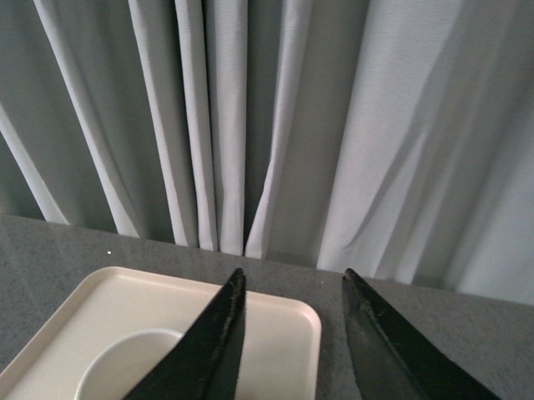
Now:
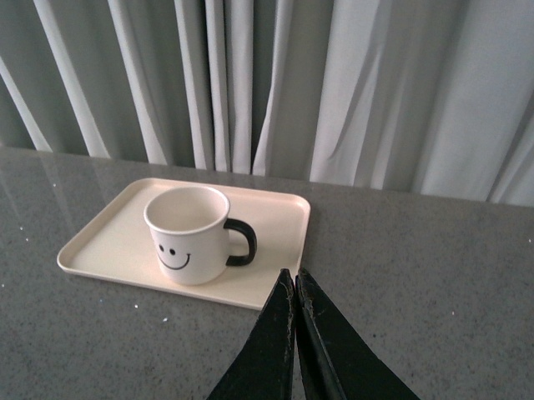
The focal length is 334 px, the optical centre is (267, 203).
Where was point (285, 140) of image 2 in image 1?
[288, 219]
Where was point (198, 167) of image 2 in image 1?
[177, 243]
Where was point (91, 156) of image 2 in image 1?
[47, 221]
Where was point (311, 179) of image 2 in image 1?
[320, 266]
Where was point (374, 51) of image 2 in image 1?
[417, 131]
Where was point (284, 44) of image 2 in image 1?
[289, 111]
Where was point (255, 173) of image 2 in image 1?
[249, 255]
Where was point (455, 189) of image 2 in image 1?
[507, 291]
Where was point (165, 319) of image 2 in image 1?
out of view
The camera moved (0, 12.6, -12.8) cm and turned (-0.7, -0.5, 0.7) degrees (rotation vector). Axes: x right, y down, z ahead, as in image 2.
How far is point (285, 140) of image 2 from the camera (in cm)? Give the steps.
Match in image 1: (288, 219)
Lens distortion: small
Without the rotation = (288, 219) rotated by (0.7, 0.5, -0.7) degrees = (291, 215)
Disparity in y = 215 − 140 = 75 px
Pixels from centre = 215 − 203 = 12 px
Depth = (focal length × move down − pixels from centre × move ahead) ÷ disparity = (334 × 12.6 − 12 × (-12.8)) ÷ 75 = (4208.4 − (-153.6)) ÷ 75 = 4362 ÷ 75 = 58.2 cm
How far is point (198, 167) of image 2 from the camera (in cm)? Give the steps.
Match in image 1: (177, 243)
Lens distortion: small
Without the rotation = (177, 243) rotated by (0.7, 0.5, -0.7) degrees = (181, 240)
Disparity in y = 240 − 167 = 73 px
Pixels from centre = 240 − 203 = 37 px
Depth = (focal length × move down − pixels from centre × move ahead) ÷ disparity = (334 × 12.6 − 37 × (-12.8)) ÷ 73 = (4208.4 − (-473.6)) ÷ 73 = 4682 ÷ 73 = 64.1 cm
